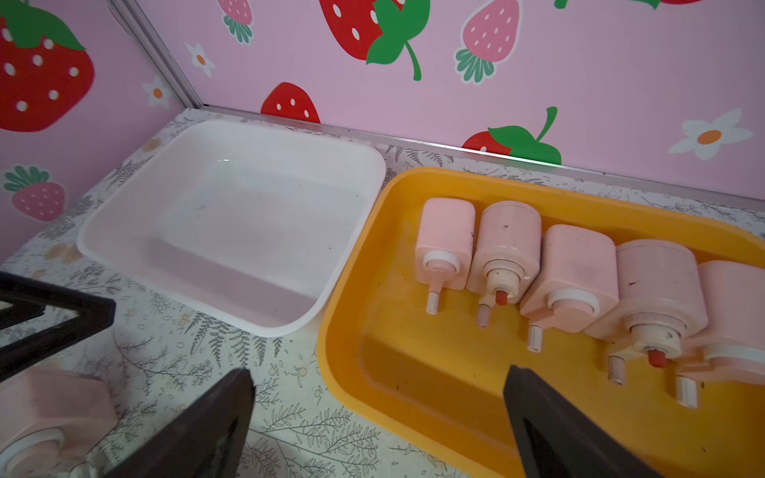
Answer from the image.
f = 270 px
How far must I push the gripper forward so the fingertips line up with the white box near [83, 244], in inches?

8.6 inches

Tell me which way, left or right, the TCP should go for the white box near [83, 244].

left

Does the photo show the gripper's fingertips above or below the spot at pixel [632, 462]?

above

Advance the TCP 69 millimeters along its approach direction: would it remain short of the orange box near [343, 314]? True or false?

true

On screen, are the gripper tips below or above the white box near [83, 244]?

below

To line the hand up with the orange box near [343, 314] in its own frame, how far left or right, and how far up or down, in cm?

left: 3.4 centimeters, then down: 9.1 centimeters

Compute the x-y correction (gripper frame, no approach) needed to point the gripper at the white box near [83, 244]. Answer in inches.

left: 14.1 inches, then down: 2.7 inches

